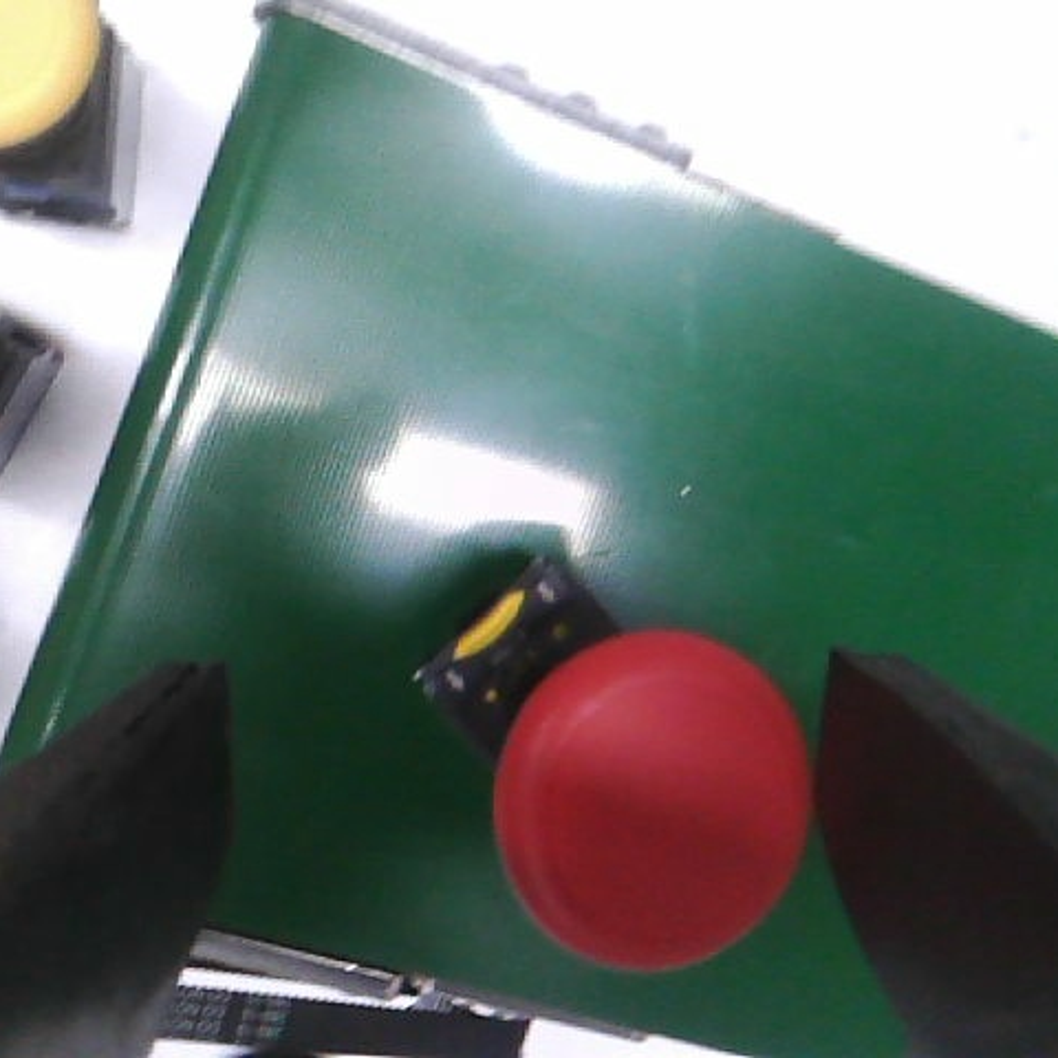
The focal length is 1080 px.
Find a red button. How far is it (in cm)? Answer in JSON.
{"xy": [653, 803], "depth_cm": 13.4}
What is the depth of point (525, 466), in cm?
19.7
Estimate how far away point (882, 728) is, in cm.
10.5
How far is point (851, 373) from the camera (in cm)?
20.8
